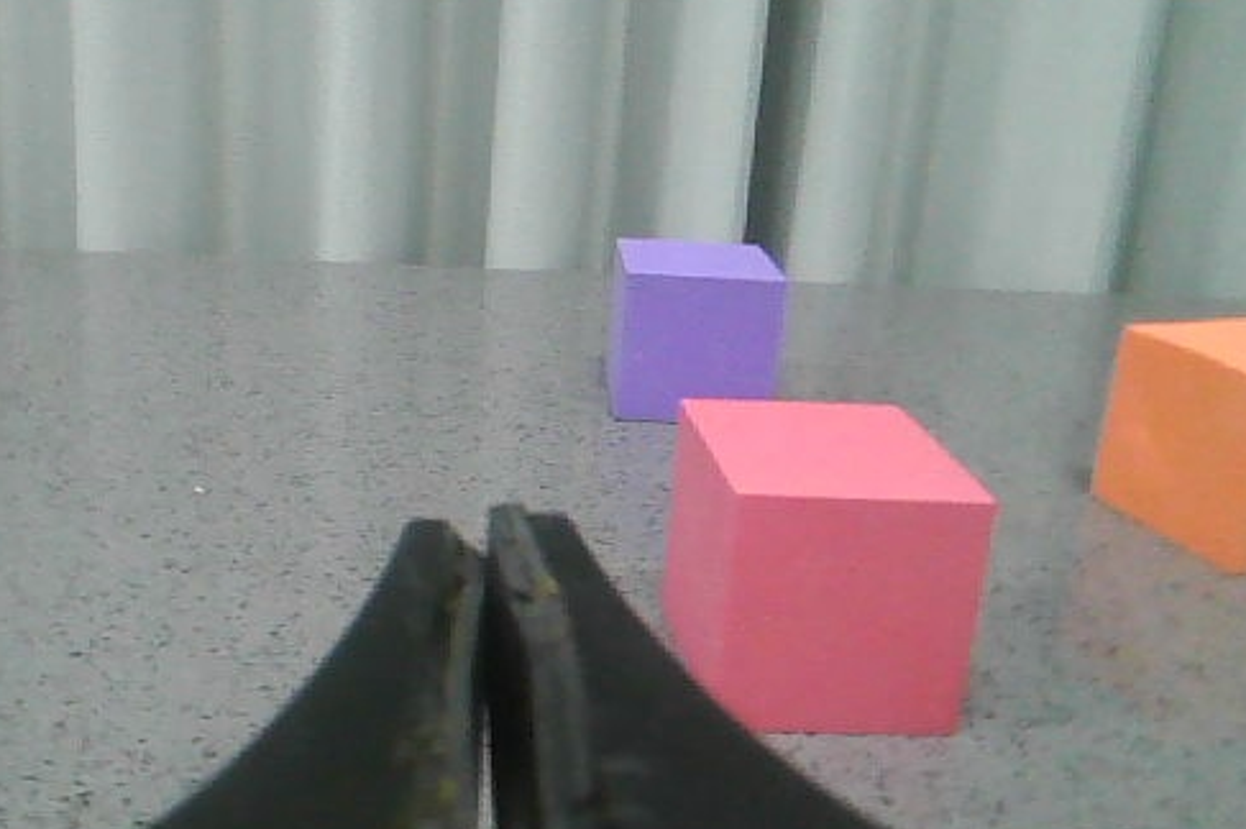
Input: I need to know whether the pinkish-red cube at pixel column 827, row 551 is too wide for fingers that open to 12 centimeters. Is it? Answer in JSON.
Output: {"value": false}
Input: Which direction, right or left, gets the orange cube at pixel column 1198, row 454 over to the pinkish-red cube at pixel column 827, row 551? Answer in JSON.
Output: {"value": "left"}
